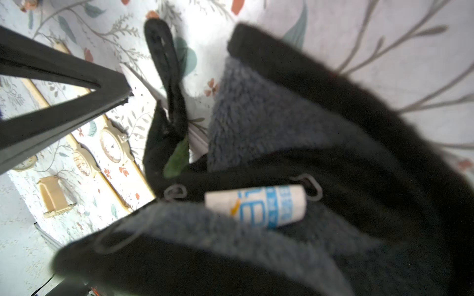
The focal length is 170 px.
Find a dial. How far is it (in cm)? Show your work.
Pixel: (111, 147)
Endpoints: (100, 136), (121, 158)
Size in the image = √((121 - 100)² + (158 - 136)²) = 30 px
Physical size ≈ 2.6 cm
Depth = focal length × physical size / size in the image = 170 × 2.6 / 30 = 14.7 cm
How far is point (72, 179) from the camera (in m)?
0.241
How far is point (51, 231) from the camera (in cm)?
45.2
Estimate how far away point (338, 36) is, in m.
0.061
